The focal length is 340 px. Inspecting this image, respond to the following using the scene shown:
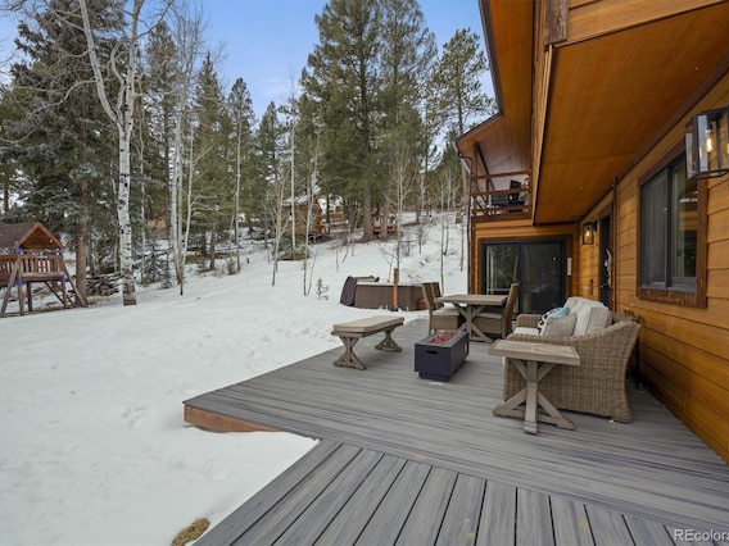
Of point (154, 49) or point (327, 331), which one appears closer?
point (327, 331)

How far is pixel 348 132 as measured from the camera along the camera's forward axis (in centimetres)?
1646

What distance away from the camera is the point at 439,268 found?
13829 mm

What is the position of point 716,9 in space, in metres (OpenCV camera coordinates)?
(1.65, -1.24, 1.69)

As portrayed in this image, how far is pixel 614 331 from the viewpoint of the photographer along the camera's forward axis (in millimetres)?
2640

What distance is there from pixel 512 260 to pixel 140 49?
11.6 metres

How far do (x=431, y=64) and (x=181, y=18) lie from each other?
11510mm

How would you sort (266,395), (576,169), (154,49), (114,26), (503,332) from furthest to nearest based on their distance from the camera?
1. (154,49)
2. (114,26)
3. (503,332)
4. (576,169)
5. (266,395)

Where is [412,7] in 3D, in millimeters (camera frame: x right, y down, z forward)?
(2219, -12614, 16241)

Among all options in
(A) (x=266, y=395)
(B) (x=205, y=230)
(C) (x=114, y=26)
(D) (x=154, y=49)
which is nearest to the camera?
(A) (x=266, y=395)

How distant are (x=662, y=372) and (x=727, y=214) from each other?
1576mm

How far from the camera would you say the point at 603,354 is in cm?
266

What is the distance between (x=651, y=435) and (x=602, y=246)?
363 centimetres

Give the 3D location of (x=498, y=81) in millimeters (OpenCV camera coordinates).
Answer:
(1817, -2628, 4761)

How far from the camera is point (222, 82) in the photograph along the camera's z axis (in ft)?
43.7

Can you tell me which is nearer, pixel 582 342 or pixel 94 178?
pixel 582 342

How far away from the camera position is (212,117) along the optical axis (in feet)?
53.4

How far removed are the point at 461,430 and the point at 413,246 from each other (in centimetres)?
1538

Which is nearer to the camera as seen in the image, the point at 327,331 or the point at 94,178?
the point at 327,331

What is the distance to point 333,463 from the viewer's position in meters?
2.00

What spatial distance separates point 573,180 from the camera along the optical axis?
4593mm

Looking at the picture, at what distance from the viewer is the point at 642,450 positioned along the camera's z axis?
2.24 metres

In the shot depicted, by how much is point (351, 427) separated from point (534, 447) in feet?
3.96
